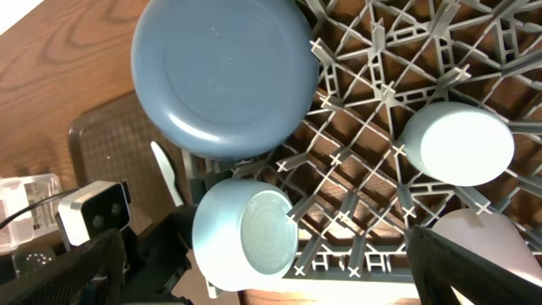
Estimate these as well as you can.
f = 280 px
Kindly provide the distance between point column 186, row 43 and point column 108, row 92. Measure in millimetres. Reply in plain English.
Point column 186, row 43 and point column 108, row 92 sit about 317mm from each other.
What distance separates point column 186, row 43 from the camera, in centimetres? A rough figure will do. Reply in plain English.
Point column 186, row 43 appears at a camera distance of 24cm.
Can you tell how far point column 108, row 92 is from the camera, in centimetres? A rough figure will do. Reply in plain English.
The camera sees point column 108, row 92 at a depth of 48cm.
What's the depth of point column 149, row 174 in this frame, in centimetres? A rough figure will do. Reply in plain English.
The depth of point column 149, row 174 is 46cm.
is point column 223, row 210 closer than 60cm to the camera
Yes
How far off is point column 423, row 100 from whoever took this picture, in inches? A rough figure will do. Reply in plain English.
Point column 423, row 100 sits 11in from the camera.
